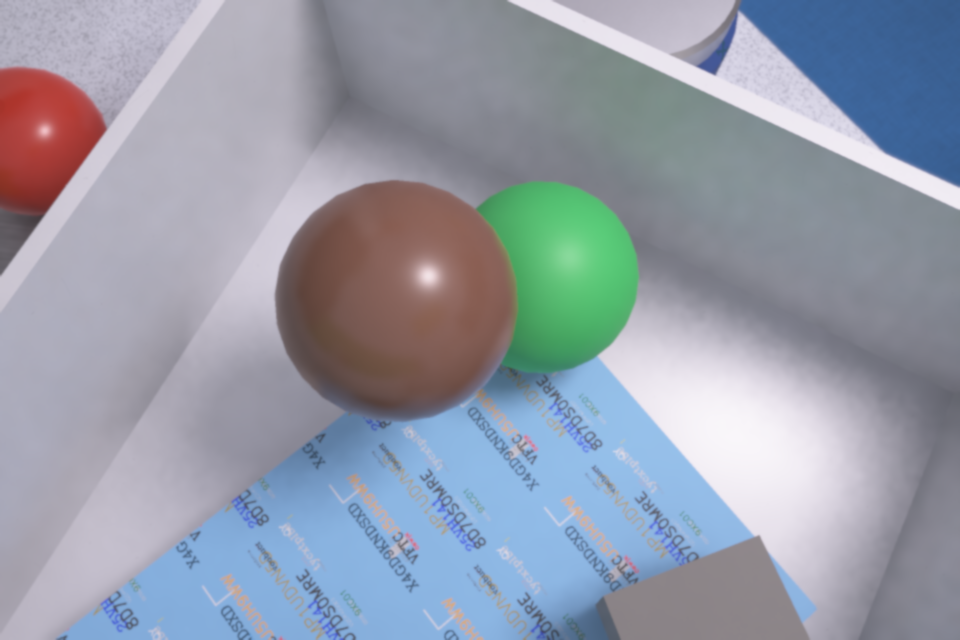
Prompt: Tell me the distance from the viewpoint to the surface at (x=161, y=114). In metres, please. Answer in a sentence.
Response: The camera's distance to the surface at (x=161, y=114) comes out to 0.252 m.

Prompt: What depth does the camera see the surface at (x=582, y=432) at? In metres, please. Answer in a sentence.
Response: Relative to the camera, the surface at (x=582, y=432) sits at a depth of 0.311 m.

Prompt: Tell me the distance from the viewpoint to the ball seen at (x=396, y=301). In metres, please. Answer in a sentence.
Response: Measured from the camera, the ball seen at (x=396, y=301) is 0.207 m away.

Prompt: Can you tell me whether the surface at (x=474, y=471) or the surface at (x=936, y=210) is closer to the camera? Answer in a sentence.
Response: Weighing the surface at (x=474, y=471) against the surface at (x=936, y=210) for camera distance, the nearer is the surface at (x=936, y=210).

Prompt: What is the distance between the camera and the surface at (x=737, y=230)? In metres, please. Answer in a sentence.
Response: The camera is separated from the surface at (x=737, y=230) by 0.311 m.

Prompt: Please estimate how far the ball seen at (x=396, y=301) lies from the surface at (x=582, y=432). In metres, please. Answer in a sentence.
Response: Going straight from the ball seen at (x=396, y=301) to the surface at (x=582, y=432) covers 0.128 m.

